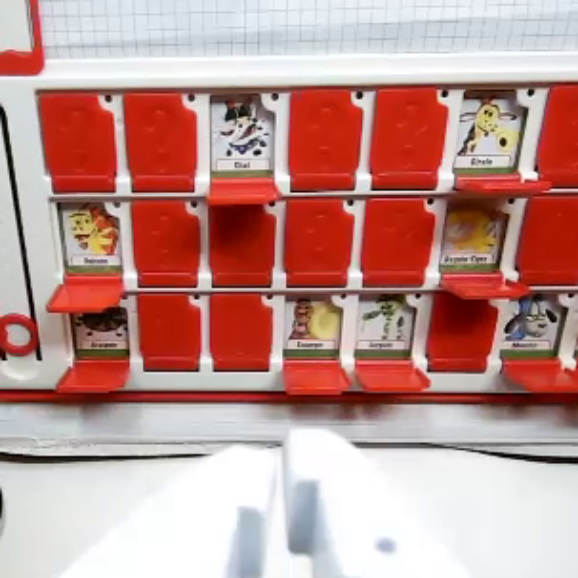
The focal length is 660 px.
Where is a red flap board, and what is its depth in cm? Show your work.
Pixel: (161, 128)
Opposite edges: (126, 143), (195, 143)
Size in the image = 195 - 126 = 69 px
True size ≈ 2.7 cm
Depth = focal length · true size / size in the image = 660 · 2.7 / 69 = 25.8 cm
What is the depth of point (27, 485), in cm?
30.7
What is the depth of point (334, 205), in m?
0.264
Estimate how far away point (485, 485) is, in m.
0.304
